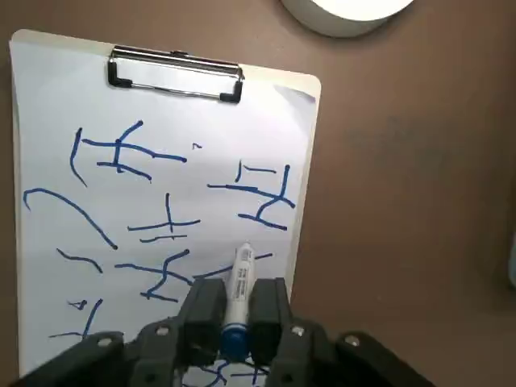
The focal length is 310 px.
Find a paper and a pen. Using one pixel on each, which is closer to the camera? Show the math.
Paper: at (142, 183), depth ≈ 24.1 cm
Pen: at (234, 340), depth ≈ 11.3 cm
Compare the depths: 11.3 < 24.1
Closer to the camera: pen
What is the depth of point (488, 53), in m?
0.267
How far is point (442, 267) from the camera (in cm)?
30.3
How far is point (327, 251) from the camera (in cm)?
28.0
